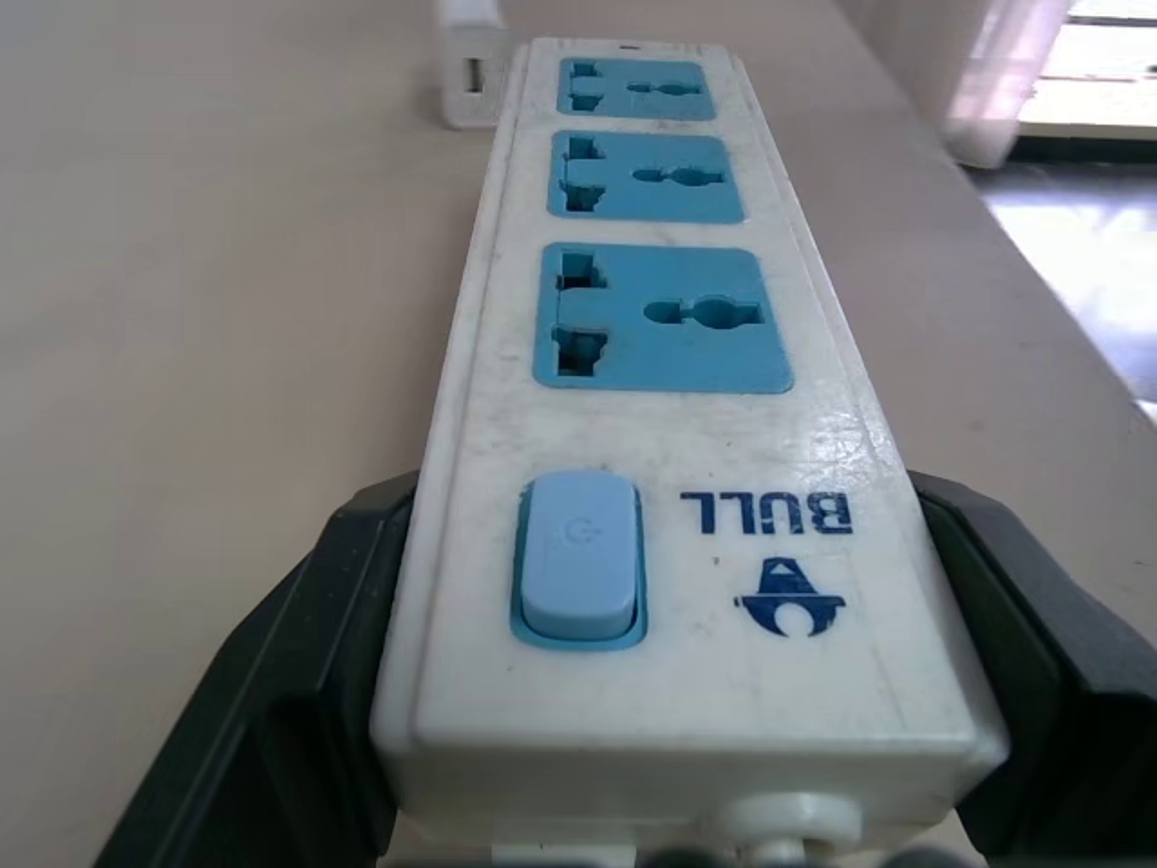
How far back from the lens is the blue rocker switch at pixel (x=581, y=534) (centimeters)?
7.1

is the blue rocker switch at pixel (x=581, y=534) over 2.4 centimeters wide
No

